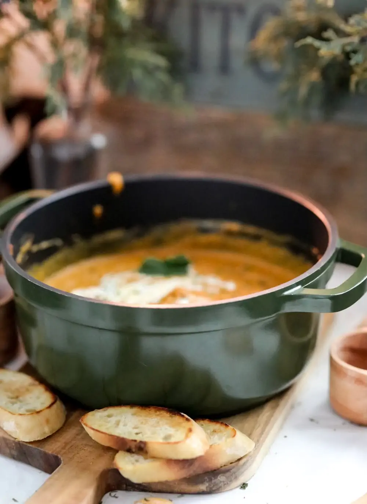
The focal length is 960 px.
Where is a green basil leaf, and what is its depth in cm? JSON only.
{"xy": [165, 266], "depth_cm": 72.2}
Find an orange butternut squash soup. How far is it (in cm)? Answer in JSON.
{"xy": [181, 265], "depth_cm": 72.8}
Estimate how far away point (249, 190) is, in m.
0.728
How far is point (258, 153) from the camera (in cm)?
86.4
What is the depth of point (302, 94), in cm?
74.5
